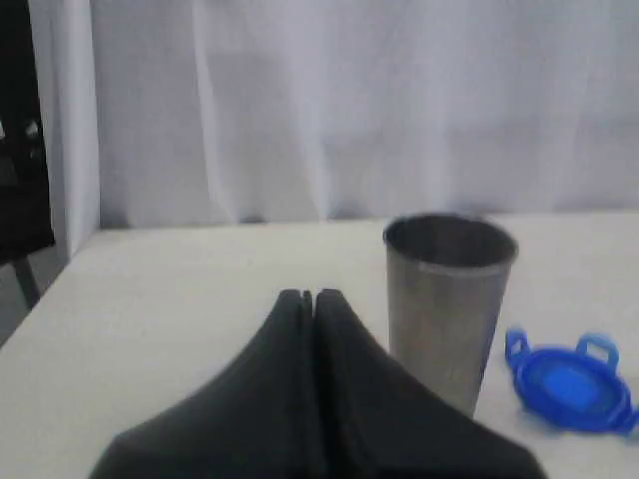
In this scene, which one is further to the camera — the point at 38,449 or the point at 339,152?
the point at 339,152

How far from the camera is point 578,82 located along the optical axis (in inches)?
26.11

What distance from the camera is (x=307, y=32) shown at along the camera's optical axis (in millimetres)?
612

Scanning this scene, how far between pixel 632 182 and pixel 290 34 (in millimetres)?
534

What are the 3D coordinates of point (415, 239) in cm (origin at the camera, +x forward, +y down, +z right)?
(37.7, 1.7, 7.6)

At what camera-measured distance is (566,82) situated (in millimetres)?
662

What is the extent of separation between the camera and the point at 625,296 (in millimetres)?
533

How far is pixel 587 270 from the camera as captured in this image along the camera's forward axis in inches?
22.99

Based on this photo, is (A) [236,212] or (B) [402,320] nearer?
(B) [402,320]

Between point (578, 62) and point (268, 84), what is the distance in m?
0.408

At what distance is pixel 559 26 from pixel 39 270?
783 mm

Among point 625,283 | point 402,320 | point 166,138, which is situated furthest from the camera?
point 166,138

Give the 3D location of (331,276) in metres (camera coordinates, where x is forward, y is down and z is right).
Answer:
(0.579, 0.071, 0.017)

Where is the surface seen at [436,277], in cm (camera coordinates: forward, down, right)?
(30.2, 3.7, 7.3)

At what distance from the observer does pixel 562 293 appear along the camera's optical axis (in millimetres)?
538

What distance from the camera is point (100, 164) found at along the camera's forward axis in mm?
672

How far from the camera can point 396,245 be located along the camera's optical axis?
0.366 m

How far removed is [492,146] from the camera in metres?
0.691

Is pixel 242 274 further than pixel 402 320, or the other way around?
pixel 242 274

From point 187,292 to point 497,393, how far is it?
334 mm

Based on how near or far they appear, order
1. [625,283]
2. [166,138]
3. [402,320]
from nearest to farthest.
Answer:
1. [402,320]
2. [625,283]
3. [166,138]

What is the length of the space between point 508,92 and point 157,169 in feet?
1.596

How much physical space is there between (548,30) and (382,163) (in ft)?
0.874
